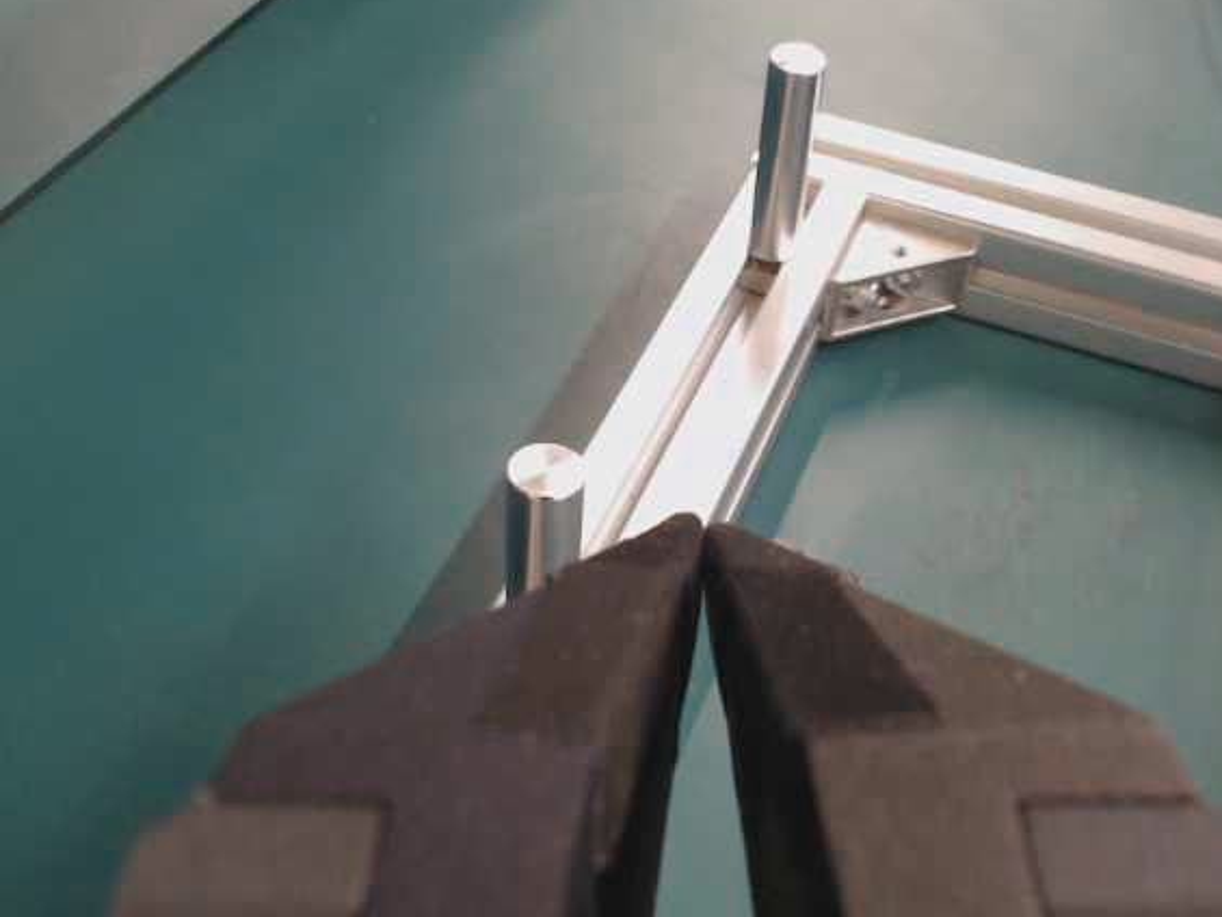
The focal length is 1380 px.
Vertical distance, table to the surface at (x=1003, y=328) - 0.0 inches.
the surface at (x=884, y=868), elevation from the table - 7.0 inches.
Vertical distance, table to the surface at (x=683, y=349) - 1.1 inches.
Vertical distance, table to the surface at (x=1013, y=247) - 1.0 inches.
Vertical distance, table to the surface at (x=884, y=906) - 7.0 inches.
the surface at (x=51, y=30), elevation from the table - 1.3 inches.
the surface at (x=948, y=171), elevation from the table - 1.2 inches.
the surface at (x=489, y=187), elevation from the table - 0.0 inches.
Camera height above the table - 9.1 inches.
